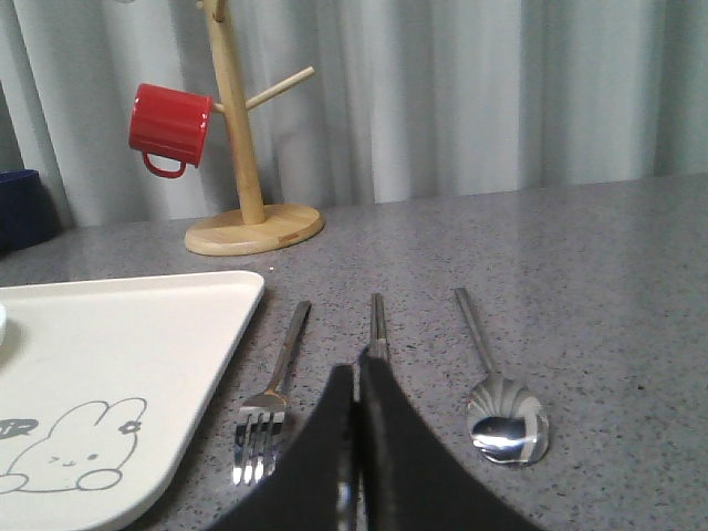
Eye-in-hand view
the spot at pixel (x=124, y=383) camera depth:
0.331m
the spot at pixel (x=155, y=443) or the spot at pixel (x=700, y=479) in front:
the spot at pixel (x=700, y=479)
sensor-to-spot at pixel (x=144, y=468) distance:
0.258m
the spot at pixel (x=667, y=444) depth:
0.243m
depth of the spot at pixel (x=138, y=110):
0.501m
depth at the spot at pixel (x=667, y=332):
0.329m
